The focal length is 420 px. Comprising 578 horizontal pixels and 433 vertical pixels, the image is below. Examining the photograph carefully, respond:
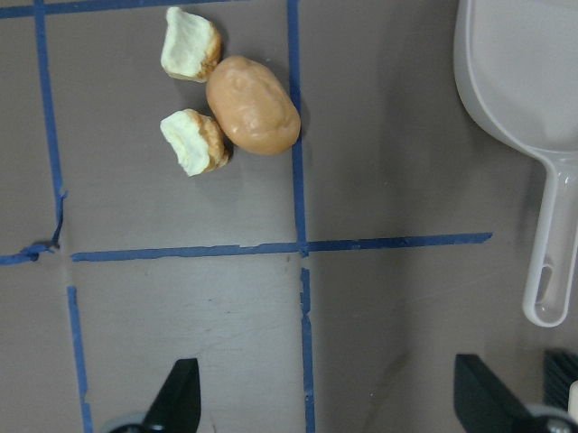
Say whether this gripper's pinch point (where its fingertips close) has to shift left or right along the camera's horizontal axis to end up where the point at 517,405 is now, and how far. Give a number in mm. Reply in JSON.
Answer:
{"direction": "right", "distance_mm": 48}

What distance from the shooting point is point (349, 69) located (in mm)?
389

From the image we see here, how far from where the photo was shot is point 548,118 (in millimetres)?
388

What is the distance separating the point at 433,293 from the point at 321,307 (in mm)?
113

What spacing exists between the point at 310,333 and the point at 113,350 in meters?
0.206

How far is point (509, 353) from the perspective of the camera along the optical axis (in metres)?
0.425

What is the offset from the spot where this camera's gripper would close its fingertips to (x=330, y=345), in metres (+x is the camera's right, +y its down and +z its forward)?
(0.027, 0.073, 0.269)

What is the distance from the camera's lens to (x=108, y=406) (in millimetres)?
447

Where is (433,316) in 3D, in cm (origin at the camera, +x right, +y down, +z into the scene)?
(14.4, 9.9, 42.2)

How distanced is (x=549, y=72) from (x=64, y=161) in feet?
1.529

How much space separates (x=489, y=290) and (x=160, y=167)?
34.7 centimetres

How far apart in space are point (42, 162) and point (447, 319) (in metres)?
0.431

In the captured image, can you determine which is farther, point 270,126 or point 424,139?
point 424,139

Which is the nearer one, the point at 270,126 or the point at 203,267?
the point at 270,126

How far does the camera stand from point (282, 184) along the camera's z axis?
407 mm

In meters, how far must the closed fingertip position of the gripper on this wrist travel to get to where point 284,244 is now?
0.258

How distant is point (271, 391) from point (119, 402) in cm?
16.3

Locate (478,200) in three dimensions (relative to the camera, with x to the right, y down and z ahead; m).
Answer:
(0.180, -0.017, 0.404)

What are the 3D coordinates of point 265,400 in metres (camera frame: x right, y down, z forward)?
(-0.027, 0.191, 0.440)

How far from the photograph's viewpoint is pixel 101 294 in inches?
16.87

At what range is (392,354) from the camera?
429mm

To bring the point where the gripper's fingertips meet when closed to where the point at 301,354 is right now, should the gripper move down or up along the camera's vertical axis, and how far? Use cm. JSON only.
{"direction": "down", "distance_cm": 8.3}

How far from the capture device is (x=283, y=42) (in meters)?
0.387

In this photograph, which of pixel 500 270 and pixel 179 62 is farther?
pixel 500 270

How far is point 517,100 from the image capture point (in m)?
0.387
